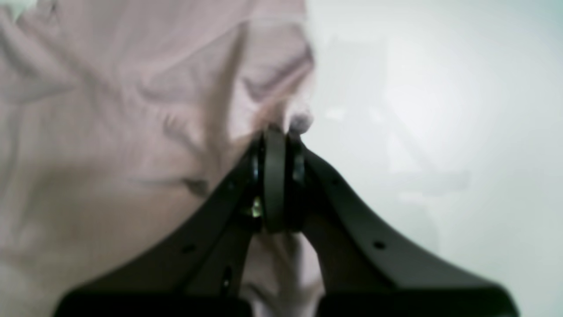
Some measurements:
Query: What distance separates point [426, 13] from the camera, in m?
Result: 0.139
Query: Of point [157, 124] and point [440, 211], is the latter farther from the camera? True or false?
Result: True.
Query: Quick one: depth of point [59, 68], in m?
Result: 0.131
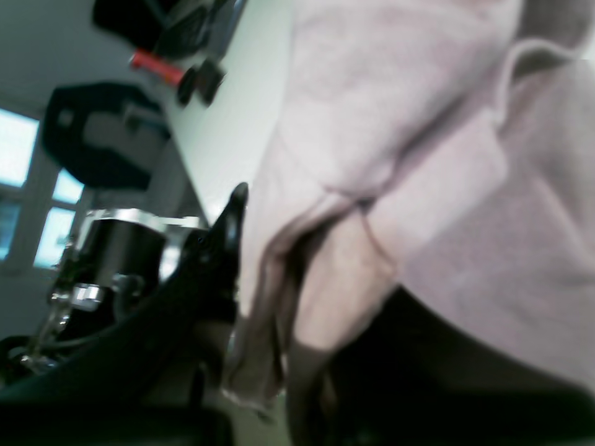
Query: What distance separates point [246, 61] from the camera, in m?
Result: 0.473
Query: Of point [258, 100] and point [207, 113], is the latter farther from the camera? True or false?
Result: True.
Query: Quick one: depth of point [263, 105], in m?
Result: 0.398
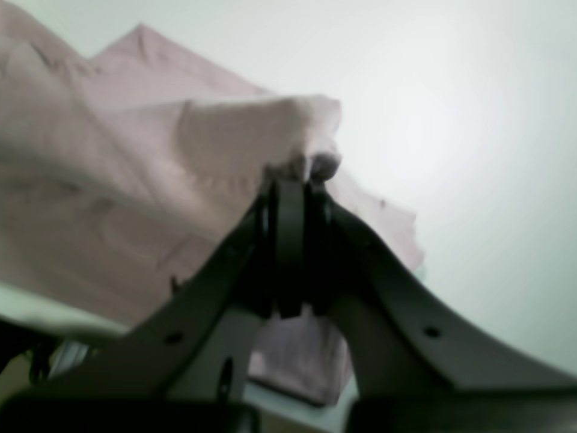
Query: What distance separates point [454, 34] from the camera, in m?
Result: 0.273
Query: Of point [155, 82] and point [441, 174], is the latter farther from the camera? True or false?
Result: True.
Query: Quick one: depth of point [496, 208], in m?
Result: 0.278
